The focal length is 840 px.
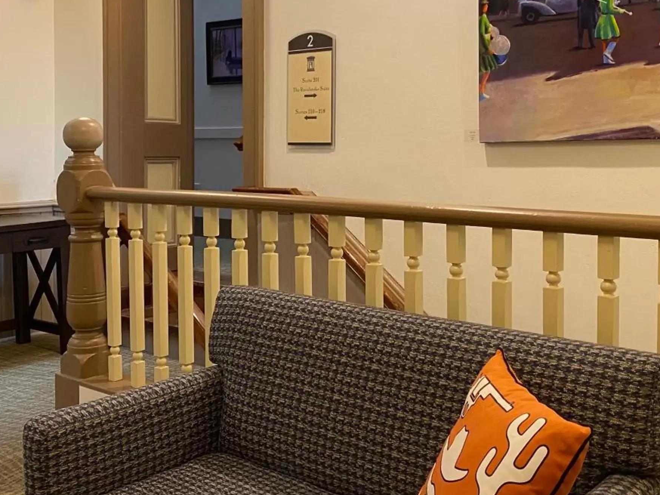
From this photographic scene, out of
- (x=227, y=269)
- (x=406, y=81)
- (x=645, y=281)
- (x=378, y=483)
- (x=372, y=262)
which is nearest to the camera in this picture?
(x=378, y=483)

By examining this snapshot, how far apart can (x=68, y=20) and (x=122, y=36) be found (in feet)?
1.87

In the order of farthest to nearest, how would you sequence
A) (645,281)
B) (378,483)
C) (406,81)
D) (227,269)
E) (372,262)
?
(227,269) → (406,81) → (645,281) → (372,262) → (378,483)

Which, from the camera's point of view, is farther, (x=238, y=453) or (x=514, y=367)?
(x=238, y=453)

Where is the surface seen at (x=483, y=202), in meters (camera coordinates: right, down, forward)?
(0.61, -0.18, 3.31)

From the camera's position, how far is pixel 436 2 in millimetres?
3321

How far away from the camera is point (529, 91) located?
3.05 meters

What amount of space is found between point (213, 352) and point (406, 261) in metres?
0.68

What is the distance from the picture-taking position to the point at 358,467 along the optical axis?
1.94 metres

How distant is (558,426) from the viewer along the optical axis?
1.46 m

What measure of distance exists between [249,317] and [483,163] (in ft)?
4.62

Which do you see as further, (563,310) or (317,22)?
(317,22)

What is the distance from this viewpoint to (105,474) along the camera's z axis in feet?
6.62

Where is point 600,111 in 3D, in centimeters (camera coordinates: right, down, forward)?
(95, -48, 288)

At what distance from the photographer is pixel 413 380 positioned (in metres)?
1.86

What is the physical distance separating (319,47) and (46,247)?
208 cm

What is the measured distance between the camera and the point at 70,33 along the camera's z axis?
5.05 m

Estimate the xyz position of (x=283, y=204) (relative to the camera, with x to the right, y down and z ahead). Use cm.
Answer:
(-13, -13, 239)

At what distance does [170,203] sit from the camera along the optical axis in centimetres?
275

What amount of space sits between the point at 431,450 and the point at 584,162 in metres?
1.54

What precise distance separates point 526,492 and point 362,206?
96 cm

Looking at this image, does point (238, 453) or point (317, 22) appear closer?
point (238, 453)

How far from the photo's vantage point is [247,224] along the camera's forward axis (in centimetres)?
267
